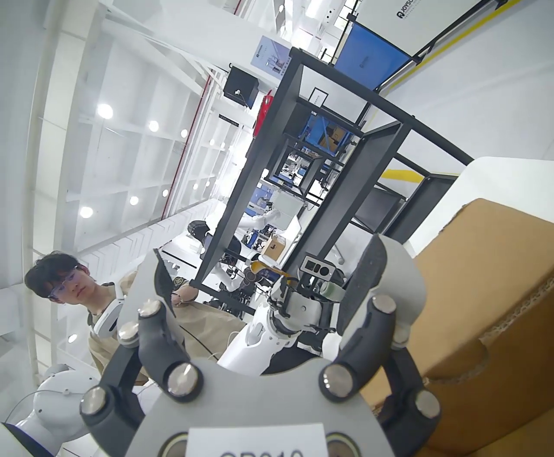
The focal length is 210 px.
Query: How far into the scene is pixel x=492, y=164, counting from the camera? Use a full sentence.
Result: In camera coordinates, pixel x=492, y=164 has a depth of 34.7 centimeters.
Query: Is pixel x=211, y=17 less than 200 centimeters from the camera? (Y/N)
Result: N
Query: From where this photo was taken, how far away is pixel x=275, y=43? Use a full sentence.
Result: The depth of pixel x=275, y=43 is 292.5 centimeters.
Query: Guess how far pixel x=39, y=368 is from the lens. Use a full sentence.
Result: Measured from the camera, pixel x=39, y=368 is 354.4 centimeters away.
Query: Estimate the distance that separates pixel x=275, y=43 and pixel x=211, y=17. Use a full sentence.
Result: distance from pixel x=275, y=43 to pixel x=211, y=17 is roughly 104.8 centimeters
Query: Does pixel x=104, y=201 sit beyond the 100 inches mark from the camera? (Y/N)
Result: Y
